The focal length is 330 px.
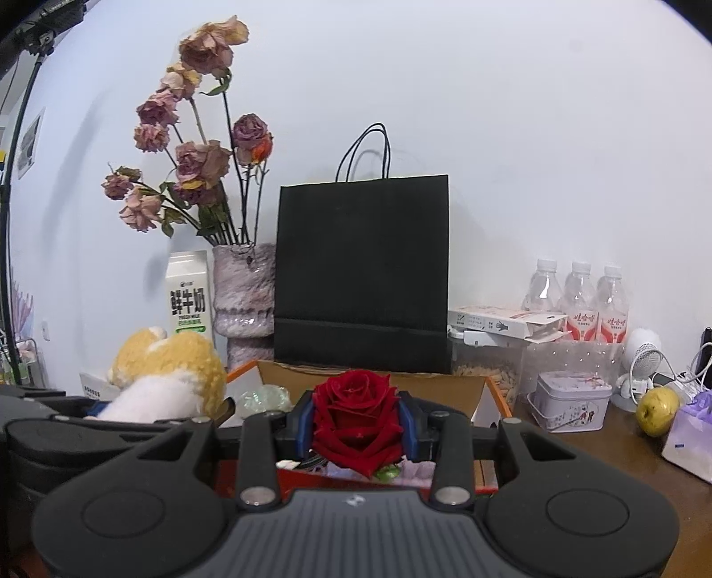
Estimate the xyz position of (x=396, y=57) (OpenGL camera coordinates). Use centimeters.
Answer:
(7.2, 48.2, -45.8)

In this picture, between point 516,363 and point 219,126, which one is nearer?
point 516,363

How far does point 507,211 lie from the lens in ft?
1.54

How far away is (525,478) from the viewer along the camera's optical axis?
2.25 inches

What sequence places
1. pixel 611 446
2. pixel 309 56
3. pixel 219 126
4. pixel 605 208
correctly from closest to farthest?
pixel 611 446 → pixel 605 208 → pixel 309 56 → pixel 219 126

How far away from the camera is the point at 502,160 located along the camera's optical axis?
453 millimetres

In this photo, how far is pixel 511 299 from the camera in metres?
0.49

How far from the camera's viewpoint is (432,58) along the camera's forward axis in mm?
441

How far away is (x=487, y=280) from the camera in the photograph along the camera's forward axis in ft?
1.64

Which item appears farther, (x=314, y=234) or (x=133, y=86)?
(x=133, y=86)

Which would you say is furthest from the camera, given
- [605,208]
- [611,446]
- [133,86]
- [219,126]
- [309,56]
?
[133,86]

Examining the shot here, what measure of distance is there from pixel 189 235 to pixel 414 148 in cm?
50.3

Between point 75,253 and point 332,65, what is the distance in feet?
3.33

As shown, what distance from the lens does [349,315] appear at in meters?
0.46

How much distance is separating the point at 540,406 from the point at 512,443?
396 mm

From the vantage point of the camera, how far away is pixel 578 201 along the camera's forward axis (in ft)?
1.40

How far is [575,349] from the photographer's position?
426 millimetres

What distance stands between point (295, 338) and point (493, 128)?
468 millimetres

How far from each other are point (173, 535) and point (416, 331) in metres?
0.40

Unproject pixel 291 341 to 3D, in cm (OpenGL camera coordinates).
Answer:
(-9.7, -3.1, -48.7)

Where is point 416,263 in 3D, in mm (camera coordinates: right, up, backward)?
(76, 73, -412)

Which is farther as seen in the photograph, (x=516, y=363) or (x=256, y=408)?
(x=516, y=363)

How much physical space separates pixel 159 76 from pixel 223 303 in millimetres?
751
